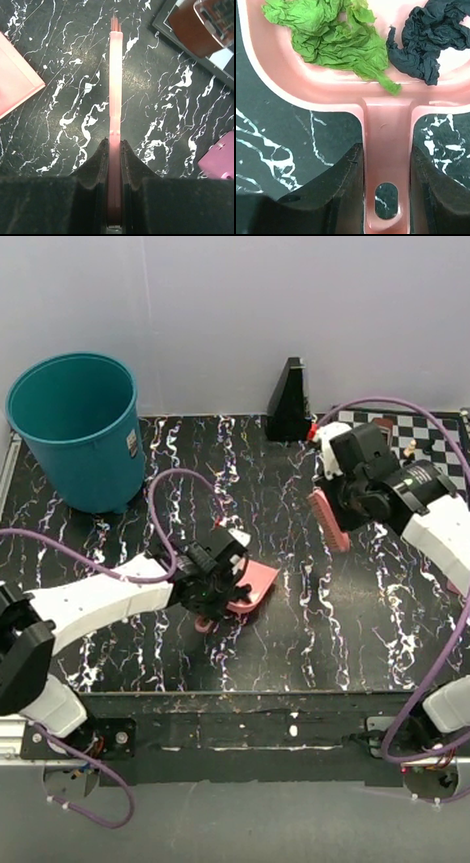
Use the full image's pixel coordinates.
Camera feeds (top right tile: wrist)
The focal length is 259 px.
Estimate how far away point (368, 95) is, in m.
0.138
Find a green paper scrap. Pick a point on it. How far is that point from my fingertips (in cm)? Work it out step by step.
Where the fingertips would meet: at (387, 151), depth ≈ 14.9 cm
Green paper scrap: at (330, 28), depth ≈ 14.2 cm
Forward = object depth − fingertip depth = 14.2 − 14.9 = -0.7 cm
Right of the fingertips ≈ -3.2 cm
Down from the fingertips ≈ -6.8 cm
Straight-line distance = √(forward² + right² + down²) = √((-0.7)² + (-3.2)² + (-6.8)²) = 7.5 cm
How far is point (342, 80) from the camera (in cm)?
15.4
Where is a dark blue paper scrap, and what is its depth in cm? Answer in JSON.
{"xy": [436, 28], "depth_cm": 13.6}
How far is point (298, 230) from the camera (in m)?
0.045
